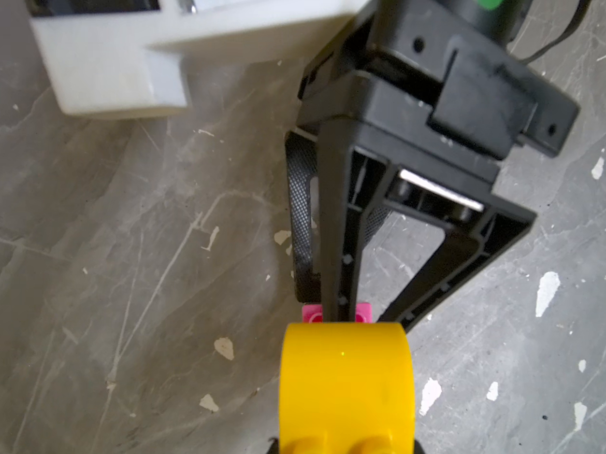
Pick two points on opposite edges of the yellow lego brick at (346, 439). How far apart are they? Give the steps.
True size ≈ 3.0 cm
Edges: (279, 439), (414, 439)
Size in the image = 414 - 279 = 135 px
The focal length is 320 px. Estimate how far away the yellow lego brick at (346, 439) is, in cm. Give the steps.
Distance from the camera = focal length × true size / size in the image = 320 × 3.0 / 135 = 7.1 cm
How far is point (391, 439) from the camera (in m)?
0.07
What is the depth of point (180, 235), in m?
0.18
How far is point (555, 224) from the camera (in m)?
0.19
